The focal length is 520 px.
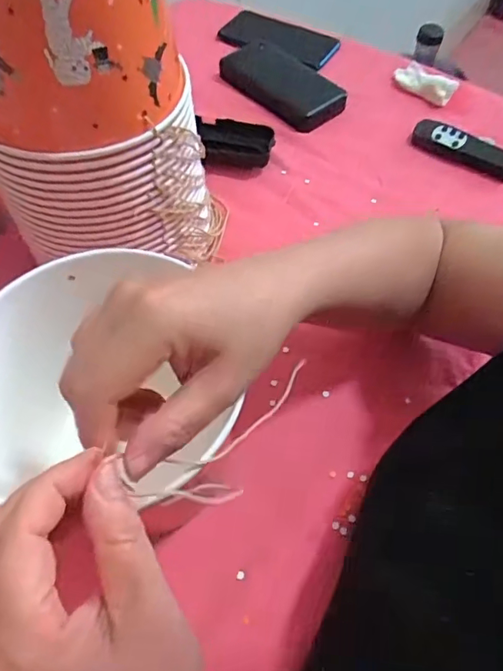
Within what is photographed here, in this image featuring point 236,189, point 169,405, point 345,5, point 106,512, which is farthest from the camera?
point 345,5

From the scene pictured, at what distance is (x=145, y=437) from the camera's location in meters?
0.215

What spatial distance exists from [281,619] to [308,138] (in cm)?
47.4

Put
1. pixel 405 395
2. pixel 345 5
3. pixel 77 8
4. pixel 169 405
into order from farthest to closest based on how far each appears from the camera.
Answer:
pixel 345 5 → pixel 405 395 → pixel 77 8 → pixel 169 405

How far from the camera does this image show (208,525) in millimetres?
359

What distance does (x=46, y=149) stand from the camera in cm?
33.9

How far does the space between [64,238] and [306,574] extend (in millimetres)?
304

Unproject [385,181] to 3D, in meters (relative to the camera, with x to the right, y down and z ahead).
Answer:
(0.146, -0.167, 0.567)

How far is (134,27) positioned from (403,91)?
0.421 meters

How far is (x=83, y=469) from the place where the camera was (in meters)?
0.197

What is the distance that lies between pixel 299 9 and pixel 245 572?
0.687m

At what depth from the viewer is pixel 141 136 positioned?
34.5 cm

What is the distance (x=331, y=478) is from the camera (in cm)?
38.7

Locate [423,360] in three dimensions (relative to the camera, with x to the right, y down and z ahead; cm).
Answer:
(13.9, 2.0, 42.3)

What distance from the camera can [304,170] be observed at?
1.825 feet

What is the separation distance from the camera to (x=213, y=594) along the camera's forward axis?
347 millimetres

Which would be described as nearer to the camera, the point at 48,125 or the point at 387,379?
the point at 48,125

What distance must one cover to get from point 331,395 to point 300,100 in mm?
361

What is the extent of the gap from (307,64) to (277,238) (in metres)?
0.263

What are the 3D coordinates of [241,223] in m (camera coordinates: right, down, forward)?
(-0.010, -0.112, 0.525)

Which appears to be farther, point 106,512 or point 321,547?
point 321,547

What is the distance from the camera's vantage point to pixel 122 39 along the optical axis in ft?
0.993

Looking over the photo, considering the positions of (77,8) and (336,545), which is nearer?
(77,8)
